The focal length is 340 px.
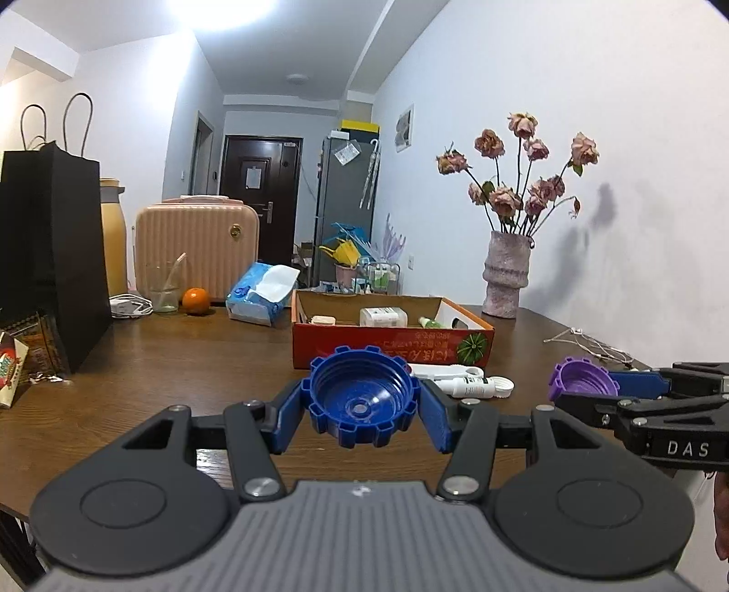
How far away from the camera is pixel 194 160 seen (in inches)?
134.14

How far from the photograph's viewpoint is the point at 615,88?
601 mm

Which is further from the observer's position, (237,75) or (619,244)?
(237,75)

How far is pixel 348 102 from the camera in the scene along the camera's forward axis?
3.58 metres

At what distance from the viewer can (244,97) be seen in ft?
13.21

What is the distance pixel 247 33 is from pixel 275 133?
7.224 feet

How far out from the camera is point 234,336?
58.5 centimetres

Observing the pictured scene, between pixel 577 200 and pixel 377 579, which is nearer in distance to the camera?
pixel 377 579

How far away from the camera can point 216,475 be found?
25.3 centimetres

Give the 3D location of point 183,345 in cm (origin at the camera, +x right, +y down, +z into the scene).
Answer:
(-30.4, 7.0, 51.5)

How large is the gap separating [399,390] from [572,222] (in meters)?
0.99

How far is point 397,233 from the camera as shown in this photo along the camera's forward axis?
2.59 m

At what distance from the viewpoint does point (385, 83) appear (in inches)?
120.26

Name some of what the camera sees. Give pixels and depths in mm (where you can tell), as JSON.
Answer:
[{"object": "blue cap", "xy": [362, 403], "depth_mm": 150}, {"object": "black paper bag", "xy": [46, 255]}]

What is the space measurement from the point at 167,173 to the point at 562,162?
2.97 meters

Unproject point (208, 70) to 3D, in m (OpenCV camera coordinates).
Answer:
(-1.792, -2.708, 2.947)

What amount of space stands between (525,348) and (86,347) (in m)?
0.83

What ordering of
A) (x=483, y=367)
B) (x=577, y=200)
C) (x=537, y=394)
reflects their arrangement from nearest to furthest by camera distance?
(x=537, y=394), (x=483, y=367), (x=577, y=200)
